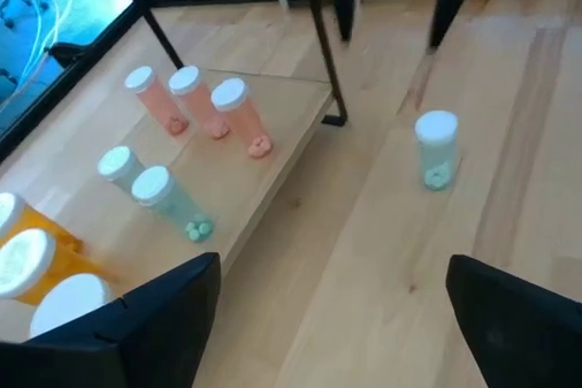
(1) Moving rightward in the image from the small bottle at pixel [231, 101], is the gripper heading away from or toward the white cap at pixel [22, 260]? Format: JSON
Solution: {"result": "away from"}
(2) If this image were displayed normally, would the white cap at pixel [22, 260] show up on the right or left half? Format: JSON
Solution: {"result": "left"}
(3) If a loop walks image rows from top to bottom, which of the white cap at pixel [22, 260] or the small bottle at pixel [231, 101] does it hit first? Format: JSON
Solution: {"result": "the small bottle"}
